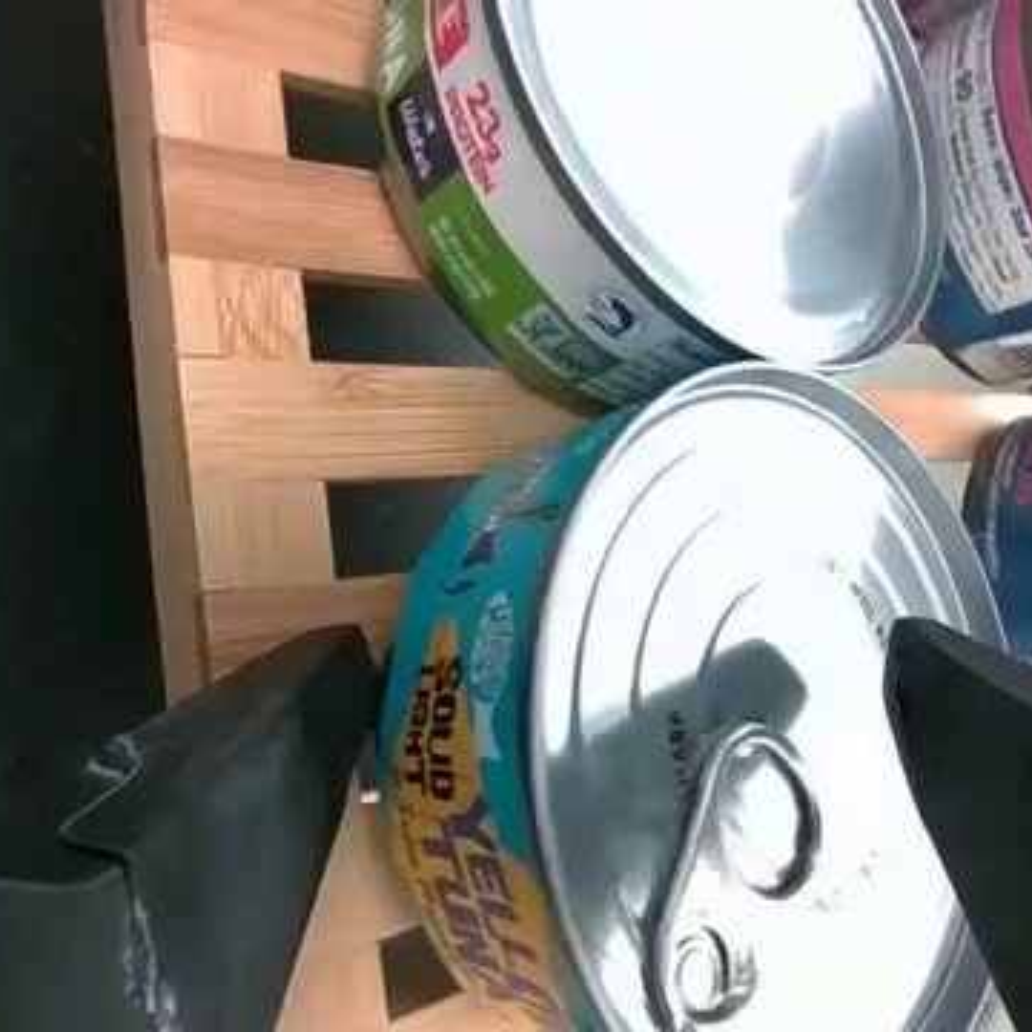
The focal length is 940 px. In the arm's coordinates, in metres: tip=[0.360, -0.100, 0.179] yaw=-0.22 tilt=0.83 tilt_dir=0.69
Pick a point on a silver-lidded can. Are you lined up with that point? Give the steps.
Silver-lidded can: at (657, 173)
Going straight down, the gripper lands at: (643, 675)
Error right in the image ≈ -0.008 m
Error up in the image ≈ 0.057 m
Image right, in the arm's axes = (cos(yaw), sin(yaw)) = (cos(-0.22), sin(-0.22)) = (0.976, -0.218)
Image up, in the arm's axes = (-sin(yaw), cos(yaw)) = (0.218, 0.976)
Move = error right × image right + error up × image up = -0.008 × (0.976, -0.218) + 0.057 × (0.218, 0.976) = (0.005, 0.057) m
Goal = tip + move = (0.360, -0.100) + (0.005, 0.057) = (0.365, -0.043) m
Length of the move = √(0.005² + 0.057²) = 0.057 m
Lined up (within 0.02 m)? 0.057 ≥ 0.02, so no
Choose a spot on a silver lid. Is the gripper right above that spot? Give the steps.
Silver lid: at (766, 534)
Going straight down, the gripper lands at: (643, 675)
Error right in the image ≈ 0.009 m
Error up in the image ≈ 0.015 m
Image right, in the arm's axes = (cos(yaw), sin(yaw)) = (cos(-0.22), sin(-0.22)) = (0.976, -0.218)
Image up, in the arm's axes = (-sin(yaw), cos(yaw)) = (0.218, 0.976)
Move = error right × image right + error up × image up = 0.009 × (0.976, -0.218) + 0.015 × (0.218, 0.976) = (0.012, 0.013) m
Goal = tip + move = (0.360, -0.100) + (0.012, 0.013) = (0.372, -0.087) m
Length of the move = √(0.012² + 0.013²) = 0.018 m
Lined up (within 0.02 m)? 0.018 < 0.02, so yes
